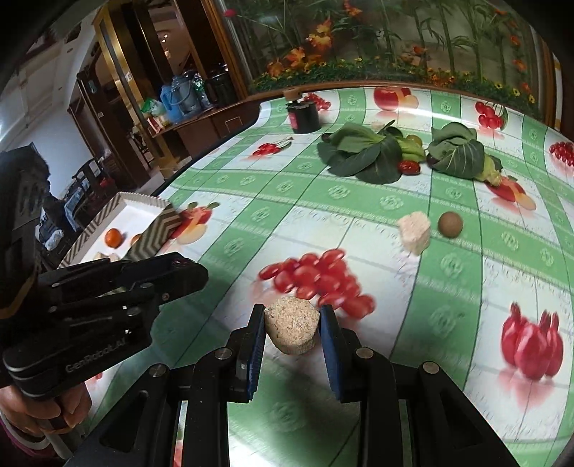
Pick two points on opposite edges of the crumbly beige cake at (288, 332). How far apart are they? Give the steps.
True size ≈ 3.2 cm
Opposite edges: (286, 354), (294, 296)
Size in pixels = √((294 - 286)² + (354 - 296)²) = 59 px
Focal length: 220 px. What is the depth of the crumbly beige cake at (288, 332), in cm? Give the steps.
Distance = focal length × true size / size in pixels = 220 × 3.2 / 59 = 11.9 cm
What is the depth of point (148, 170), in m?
3.253
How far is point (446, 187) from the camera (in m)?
0.195
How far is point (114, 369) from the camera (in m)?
0.151
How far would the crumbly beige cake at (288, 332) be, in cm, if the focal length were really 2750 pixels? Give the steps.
Distance = focal length × true size / size in pixels = 2750 × 3.2 / 59 = 149.2 cm
